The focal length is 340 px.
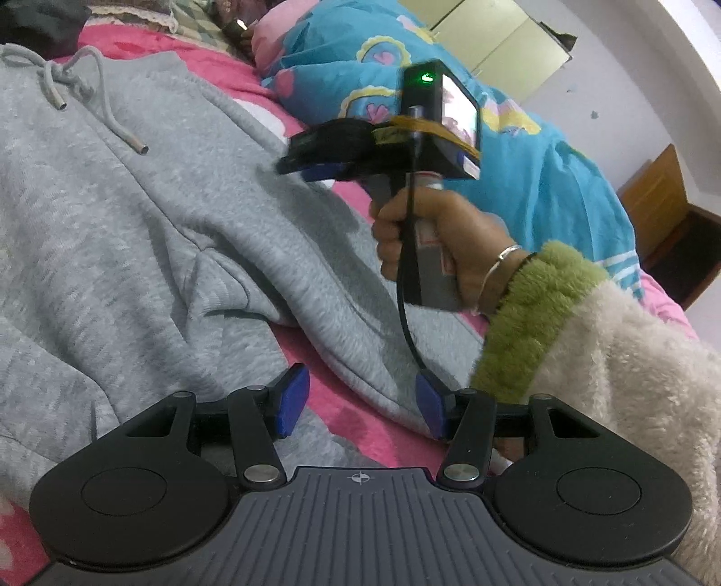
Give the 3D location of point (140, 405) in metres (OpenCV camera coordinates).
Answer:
(-0.080, 0.039, 0.098)

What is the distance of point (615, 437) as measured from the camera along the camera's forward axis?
6.3 cm

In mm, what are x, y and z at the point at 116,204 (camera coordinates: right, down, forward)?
(-118, -44, 126)

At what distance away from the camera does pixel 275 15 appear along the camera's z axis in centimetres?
49.6

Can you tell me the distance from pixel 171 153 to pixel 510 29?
222.5cm

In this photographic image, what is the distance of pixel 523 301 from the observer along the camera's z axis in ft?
0.61

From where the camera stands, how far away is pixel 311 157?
244 millimetres

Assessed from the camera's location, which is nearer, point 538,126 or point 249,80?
point 538,126

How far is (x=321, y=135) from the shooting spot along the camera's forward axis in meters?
0.23

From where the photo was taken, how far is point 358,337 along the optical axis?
0.20 m

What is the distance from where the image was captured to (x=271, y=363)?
0.15 metres

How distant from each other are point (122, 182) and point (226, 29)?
727 mm

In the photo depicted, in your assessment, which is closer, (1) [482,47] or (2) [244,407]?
(2) [244,407]

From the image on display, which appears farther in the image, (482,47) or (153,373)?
(482,47)

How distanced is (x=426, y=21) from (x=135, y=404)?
2230mm

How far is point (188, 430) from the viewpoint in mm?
74

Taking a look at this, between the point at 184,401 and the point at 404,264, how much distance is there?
7.12 inches
